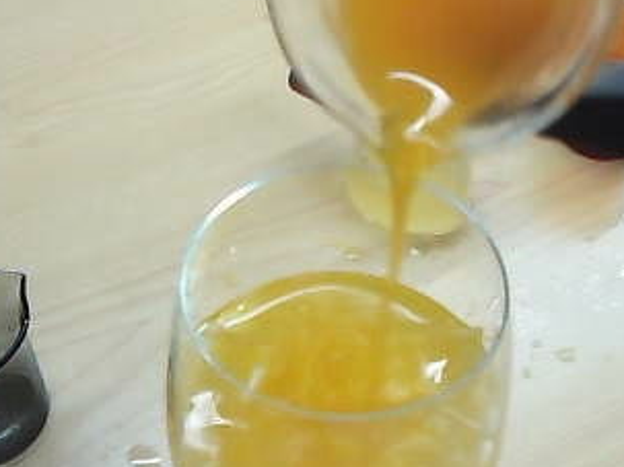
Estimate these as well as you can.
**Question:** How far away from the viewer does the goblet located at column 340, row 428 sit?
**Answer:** approx. 7 inches

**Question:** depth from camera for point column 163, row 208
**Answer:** approx. 18 inches

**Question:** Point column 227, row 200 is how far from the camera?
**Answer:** approx. 18 inches

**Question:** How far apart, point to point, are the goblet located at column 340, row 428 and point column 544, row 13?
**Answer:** approx. 3 inches

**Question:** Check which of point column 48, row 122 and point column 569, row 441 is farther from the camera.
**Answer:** point column 48, row 122

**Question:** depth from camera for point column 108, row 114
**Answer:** approx. 20 inches

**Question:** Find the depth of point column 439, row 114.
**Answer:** approx. 7 inches

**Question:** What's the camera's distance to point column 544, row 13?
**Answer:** approx. 6 inches

